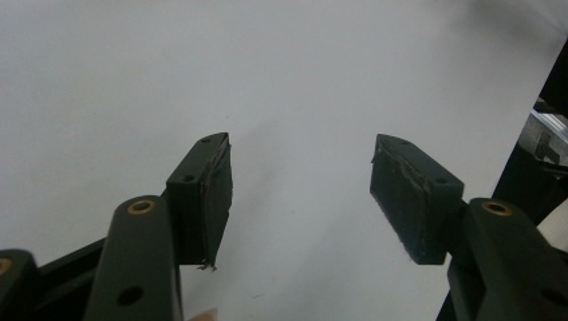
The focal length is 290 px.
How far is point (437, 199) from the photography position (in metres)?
0.077

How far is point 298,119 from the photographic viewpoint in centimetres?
18.6

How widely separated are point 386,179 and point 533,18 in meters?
0.412

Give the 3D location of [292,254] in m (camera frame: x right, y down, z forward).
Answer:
(0.004, 0.049, 0.152)

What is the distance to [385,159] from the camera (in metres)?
0.101

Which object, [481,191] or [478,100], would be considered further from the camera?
[478,100]

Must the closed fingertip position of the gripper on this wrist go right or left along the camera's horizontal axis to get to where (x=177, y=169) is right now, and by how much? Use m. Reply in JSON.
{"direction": "left", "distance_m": 0.034}

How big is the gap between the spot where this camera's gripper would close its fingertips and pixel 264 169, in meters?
0.061

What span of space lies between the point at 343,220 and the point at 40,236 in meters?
0.145

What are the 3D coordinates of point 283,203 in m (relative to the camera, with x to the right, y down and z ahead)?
(0.000, 0.024, 0.161)

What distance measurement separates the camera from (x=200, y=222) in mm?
77

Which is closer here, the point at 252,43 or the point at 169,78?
the point at 169,78

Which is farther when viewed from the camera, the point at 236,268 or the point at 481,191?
the point at 481,191

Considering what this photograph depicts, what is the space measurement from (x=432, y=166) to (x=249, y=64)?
0.140m

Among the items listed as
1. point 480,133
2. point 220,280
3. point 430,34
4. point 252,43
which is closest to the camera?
point 220,280

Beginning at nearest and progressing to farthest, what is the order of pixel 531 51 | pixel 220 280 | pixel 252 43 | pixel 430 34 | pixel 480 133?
pixel 220 280 → pixel 252 43 → pixel 480 133 → pixel 430 34 → pixel 531 51

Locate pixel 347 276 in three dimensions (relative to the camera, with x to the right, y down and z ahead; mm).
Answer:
(34, 63, 157)

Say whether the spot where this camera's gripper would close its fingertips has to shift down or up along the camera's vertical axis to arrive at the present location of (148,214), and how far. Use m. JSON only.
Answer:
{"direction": "down", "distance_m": 0.018}

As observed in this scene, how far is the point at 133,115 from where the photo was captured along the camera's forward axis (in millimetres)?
154

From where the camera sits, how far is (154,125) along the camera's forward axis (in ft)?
0.510

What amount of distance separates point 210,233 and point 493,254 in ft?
0.223

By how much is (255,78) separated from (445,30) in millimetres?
212

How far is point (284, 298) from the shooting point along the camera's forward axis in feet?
0.468

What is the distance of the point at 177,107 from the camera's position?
6.43 inches

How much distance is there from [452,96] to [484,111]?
0.112 feet

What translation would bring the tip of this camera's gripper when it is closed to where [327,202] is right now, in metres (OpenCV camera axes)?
(0.021, 0.029, 0.062)

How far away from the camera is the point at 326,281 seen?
15.2cm
